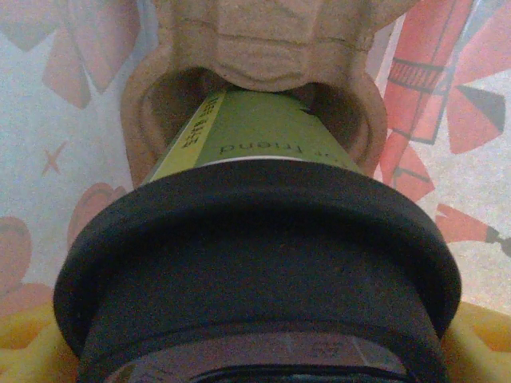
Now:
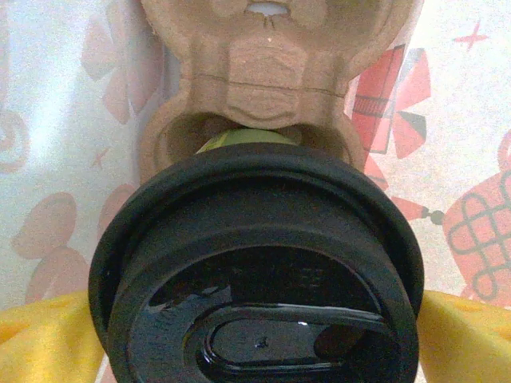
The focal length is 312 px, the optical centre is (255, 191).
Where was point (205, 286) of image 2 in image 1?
moved
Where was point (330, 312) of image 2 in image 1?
moved
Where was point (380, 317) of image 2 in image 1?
on the gripper
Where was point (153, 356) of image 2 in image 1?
moved
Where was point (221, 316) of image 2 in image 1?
moved
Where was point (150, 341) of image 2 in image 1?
moved
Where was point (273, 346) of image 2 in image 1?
moved
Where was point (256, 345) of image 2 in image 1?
moved
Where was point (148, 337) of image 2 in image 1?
moved
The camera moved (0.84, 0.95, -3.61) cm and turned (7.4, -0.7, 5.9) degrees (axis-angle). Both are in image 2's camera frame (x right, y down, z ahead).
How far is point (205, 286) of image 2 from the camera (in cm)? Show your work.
Same point in image 1: it moved, so can't triangulate
Estimated depth: about 6.7 cm
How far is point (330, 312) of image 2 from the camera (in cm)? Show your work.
Same point in image 1: it moved, so can't triangulate
Estimated depth: about 6.9 cm
